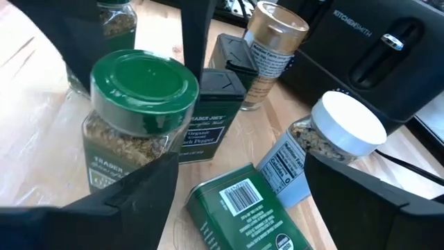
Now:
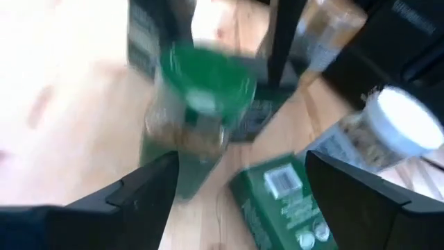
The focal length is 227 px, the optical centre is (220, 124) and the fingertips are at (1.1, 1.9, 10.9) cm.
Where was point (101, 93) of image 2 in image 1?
[38, 117]
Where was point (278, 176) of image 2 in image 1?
[235, 191]
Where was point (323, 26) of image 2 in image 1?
[270, 37]
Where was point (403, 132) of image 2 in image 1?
[350, 132]
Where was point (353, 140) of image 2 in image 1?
[305, 145]
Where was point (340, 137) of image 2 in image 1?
[293, 143]
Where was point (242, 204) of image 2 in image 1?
[200, 226]
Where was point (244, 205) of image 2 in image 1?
[202, 228]
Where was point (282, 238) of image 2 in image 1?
out of view
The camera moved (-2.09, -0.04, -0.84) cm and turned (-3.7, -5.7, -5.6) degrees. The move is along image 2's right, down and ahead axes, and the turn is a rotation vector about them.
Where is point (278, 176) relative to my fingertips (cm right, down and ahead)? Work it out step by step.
Same point in image 1: (235, 191)
Lens distortion: small
With the camera's turn undone = (235, 191) rotated by (3.7, 5.7, 5.6) degrees = (252, 178)
Parallax in x = 252 - 278 = -26 px
Pixels from centre = 252 - 220 = 32 px
Depth = (focal length * move right - pixels from centre * move ahead) / parallax = (227 * (-2.09) - 32 * (-0.84)) / (-26) = (-474.43 - (-26.88)) / (-26) = -447.55 / (-26) = 17.2 cm
Right of the camera = (x - centre x) * depth / focal length = (278 - 220) * 17.2 / 227 = 4.4 cm
Down from the camera = (y - centre y) * depth / focal length = (176 - 124) * 17.2 / 227 = 3.9 cm
From the fingertips = (right, down, depth) - fingertips = (4.4, 3.9, 17.2) - (1.1, 1.9, 10.9) = (3.3, 2.0, 6.3) cm
Between the fingers? no
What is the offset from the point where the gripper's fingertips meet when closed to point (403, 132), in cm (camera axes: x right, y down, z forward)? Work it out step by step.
Same point in image 1: (350, 132)
Lens distortion: small, but the point shifts too little to triangulate reliably
Depth: about 13.0 cm
Right of the camera = (x - centre x) * depth / focal length = (403 - 220) * 13.0 / 227 = 10.5 cm
Down from the camera = (y - centre y) * depth / focal length = (132 - 124) * 13.0 / 227 = 0.5 cm
From the fingertips = (right, down, depth) - fingertips = (10.5, 0.5, 13.0) - (1.1, 1.9, 10.9) = (9.4, -1.4, 2.1) cm
Between the fingers? no
